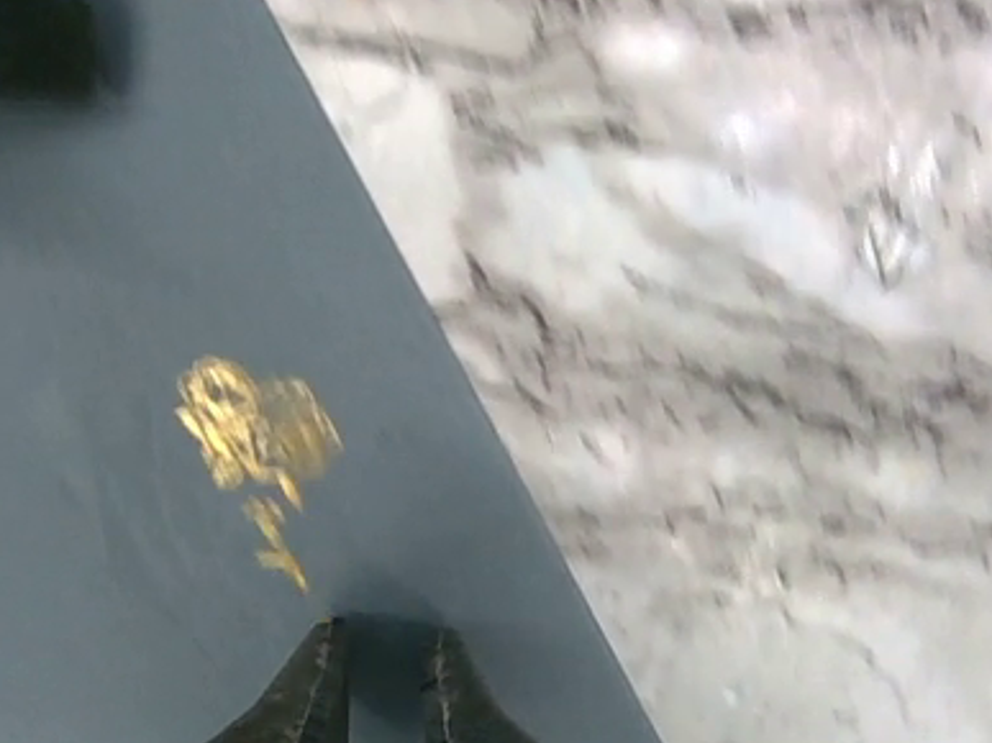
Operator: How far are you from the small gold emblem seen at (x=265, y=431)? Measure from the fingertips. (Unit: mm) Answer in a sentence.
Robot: The separation between the fingertips and the small gold emblem seen at (x=265, y=431) measures 38 millimeters.
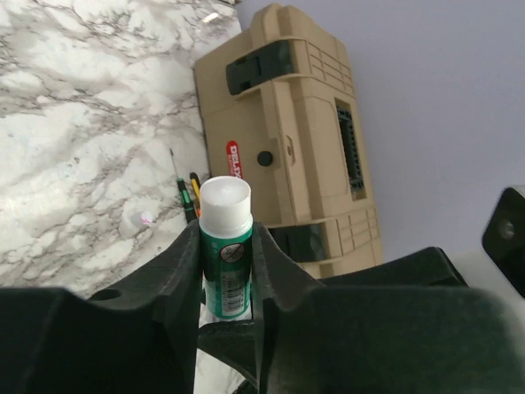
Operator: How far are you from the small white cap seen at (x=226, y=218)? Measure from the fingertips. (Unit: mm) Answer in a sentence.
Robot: The separation between the fingertips and the small white cap seen at (x=226, y=218) measures 32 millimeters.
